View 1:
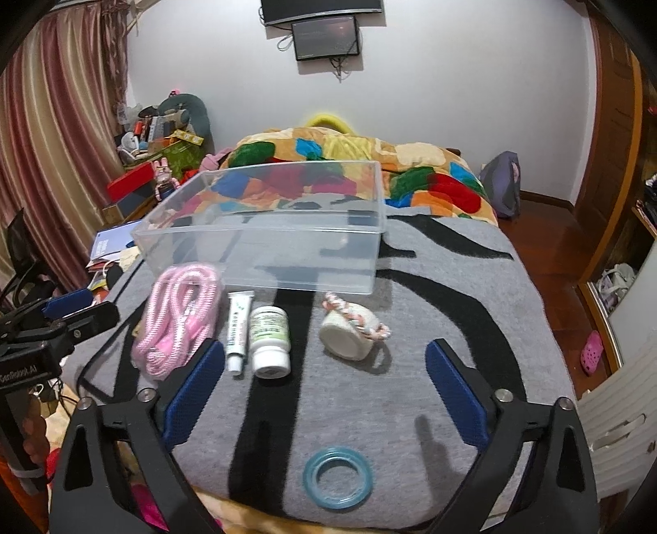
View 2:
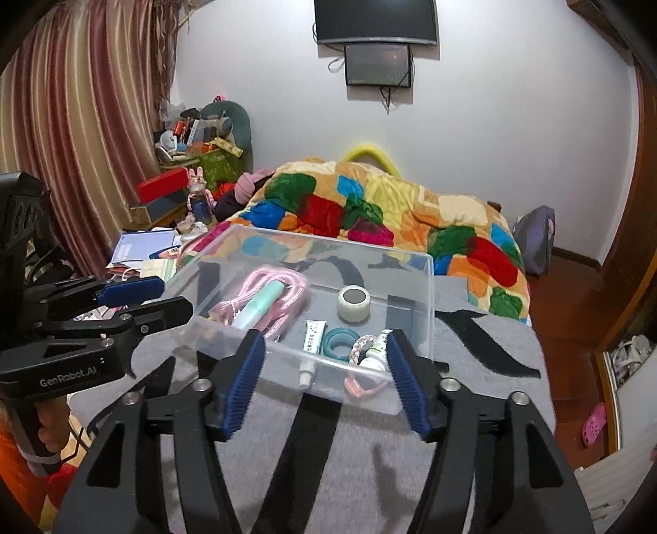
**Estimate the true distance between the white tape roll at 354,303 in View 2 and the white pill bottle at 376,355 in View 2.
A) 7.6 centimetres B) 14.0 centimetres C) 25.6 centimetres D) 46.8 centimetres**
A) 7.6 centimetres

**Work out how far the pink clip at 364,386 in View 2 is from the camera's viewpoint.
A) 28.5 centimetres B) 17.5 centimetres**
B) 17.5 centimetres

